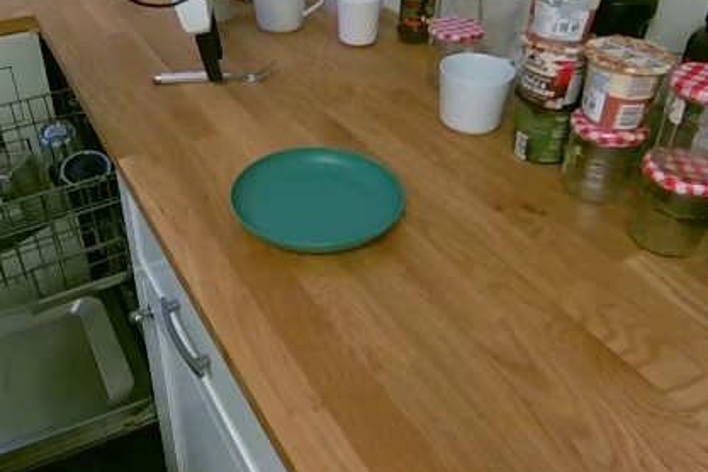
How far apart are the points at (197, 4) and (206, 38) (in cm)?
7.4
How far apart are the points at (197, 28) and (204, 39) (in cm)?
5.3
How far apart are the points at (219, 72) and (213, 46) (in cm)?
4.6
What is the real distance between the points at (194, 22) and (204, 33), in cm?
4.8
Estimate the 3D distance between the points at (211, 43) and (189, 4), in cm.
8.6
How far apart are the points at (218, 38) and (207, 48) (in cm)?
10.0
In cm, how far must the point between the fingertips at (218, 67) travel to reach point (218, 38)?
5.1
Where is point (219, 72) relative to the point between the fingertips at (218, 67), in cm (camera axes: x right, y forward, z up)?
0.8, -4.9, -1.5
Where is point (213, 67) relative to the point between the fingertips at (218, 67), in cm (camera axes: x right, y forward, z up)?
-0.1, -5.6, -0.9
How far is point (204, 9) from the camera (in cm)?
88.5
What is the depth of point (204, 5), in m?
0.88
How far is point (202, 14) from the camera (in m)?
0.89
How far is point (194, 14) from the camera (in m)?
0.89
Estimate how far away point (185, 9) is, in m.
0.88
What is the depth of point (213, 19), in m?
1.04
